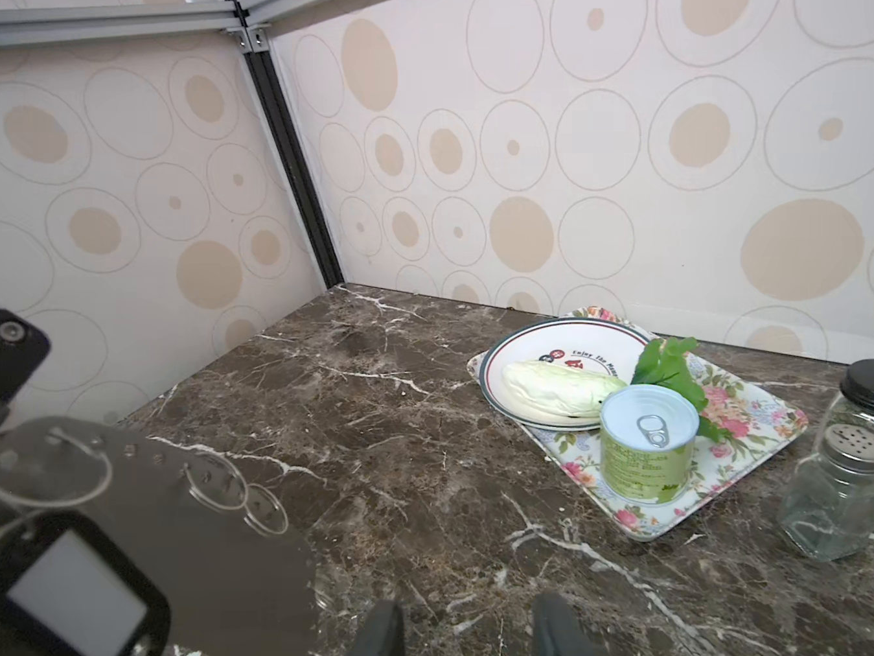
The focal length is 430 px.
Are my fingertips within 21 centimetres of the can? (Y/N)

N

